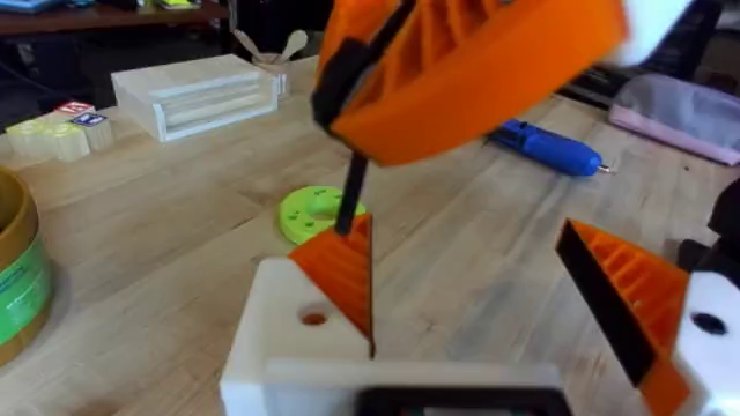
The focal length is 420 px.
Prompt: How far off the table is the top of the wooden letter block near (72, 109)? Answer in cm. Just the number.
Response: 2.9

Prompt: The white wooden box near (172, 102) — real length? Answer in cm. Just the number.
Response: 21.2

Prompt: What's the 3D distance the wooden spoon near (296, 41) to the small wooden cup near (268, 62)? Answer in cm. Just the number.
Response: 5.6

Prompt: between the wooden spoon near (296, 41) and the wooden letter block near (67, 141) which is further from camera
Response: wooden spoon

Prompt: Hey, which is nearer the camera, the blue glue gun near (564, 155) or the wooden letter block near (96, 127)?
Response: wooden letter block

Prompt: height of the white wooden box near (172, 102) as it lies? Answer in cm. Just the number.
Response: 5.0

